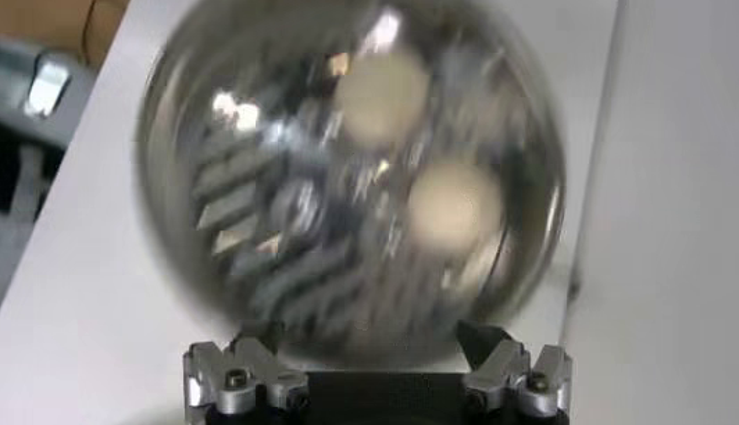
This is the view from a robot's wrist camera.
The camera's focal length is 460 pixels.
What is the true 3D distance from pixel 600,122 to pixel 553,325? Report lengths in cm.
=> 27.6 centimeters.
How far do you reckon pixel 461,225 is from pixel 724,128? Report lengths in cm.
=> 51.0 centimeters.
Where along the depth axis is pixel 600,122, counting from the camera? Report lengths in cm.
=> 61.6 centimeters.
Estimate the real-world distance between pixel 321,165 and pixel 186,164. Report lengths in cm.
=> 10.1 centimeters.
Give me the depth of pixel 461,225. Report lengths in cm.
=> 35.3 centimeters.
